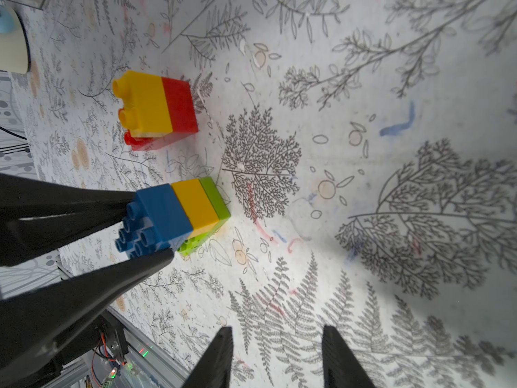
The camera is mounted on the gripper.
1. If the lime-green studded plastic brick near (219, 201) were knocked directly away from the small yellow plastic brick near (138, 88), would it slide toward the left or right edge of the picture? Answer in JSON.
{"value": "right"}
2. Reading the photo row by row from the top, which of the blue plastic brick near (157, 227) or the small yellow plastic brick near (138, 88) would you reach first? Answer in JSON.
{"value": "the small yellow plastic brick"}
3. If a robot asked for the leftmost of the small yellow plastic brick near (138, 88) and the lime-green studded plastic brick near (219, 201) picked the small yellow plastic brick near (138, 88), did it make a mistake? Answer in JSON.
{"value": "no"}
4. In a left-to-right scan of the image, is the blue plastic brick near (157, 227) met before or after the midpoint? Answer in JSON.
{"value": "before"}
